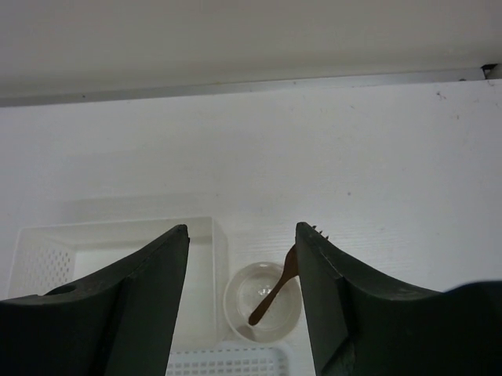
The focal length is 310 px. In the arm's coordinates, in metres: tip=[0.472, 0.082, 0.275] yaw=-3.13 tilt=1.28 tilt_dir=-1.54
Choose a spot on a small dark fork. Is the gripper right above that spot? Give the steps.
Small dark fork: at (274, 290)
Going straight down, the gripper lands at: (259, 285)
Gap right in the picture ≈ 0.018 m
Gap up in the picture ≈ -0.010 m
Picture right, in the arm's axes = (cos(yaw), sin(yaw)) = (cos(-3.13), sin(-3.13)) = (-1.000, -0.012)
Picture up, in the arm's axes = (-sin(yaw), cos(yaw)) = (0.012, -1.000)
Move = gap right * picture right + gap up * picture up = 0.018 * (-1.000, -0.012) + (-0.010) * (0.012, -1.000) = (-0.018, 0.010) m
Target = tip + move = (0.472, 0.082) + (-0.018, 0.010) = (0.454, 0.092) m
Length of the move = sqrt((-0.018)^2 + 0.010^2) = 0.021 m
Lined up (within 0.02 m)? 0.021 >= 0.02, so no
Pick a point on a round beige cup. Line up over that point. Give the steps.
Round beige cup: at (248, 294)
Going straight down, the gripper lands at: (259, 285)
Gap right in the picture ≈ -0.013 m
Gap up in the picture ≈ -0.011 m
Picture right, in the arm's axes = (cos(yaw), sin(yaw)) = (cos(-3.13), sin(-3.13)) = (-1.000, -0.012)
Picture up, in the arm's axes = (-sin(yaw), cos(yaw)) = (0.012, -1.000)
Move = gap right * picture right + gap up * picture up = -0.013 * (-1.000, -0.012) + (-0.011) * (0.012, -1.000) = (0.013, 0.011) m
Target = tip + move = (0.472, 0.082) + (0.013, 0.011) = (0.485, 0.093) m
Length of the move = sqrt(0.013^2 + 0.011^2) = 0.017 m
Lined up before the move (within 0.02 m)? 0.017 < 0.02, so yes
